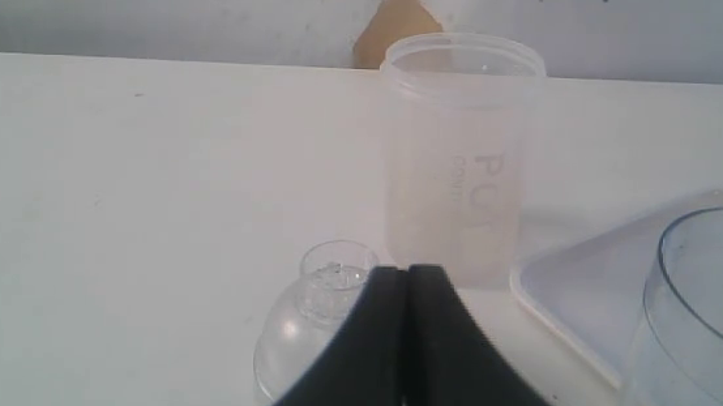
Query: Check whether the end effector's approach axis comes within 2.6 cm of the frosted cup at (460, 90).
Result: No
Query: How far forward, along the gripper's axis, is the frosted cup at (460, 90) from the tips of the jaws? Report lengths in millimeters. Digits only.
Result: 233
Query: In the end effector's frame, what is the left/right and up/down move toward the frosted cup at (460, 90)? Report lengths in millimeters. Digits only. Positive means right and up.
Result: 33, -30
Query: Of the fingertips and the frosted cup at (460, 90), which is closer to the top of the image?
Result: The frosted cup at (460, 90)
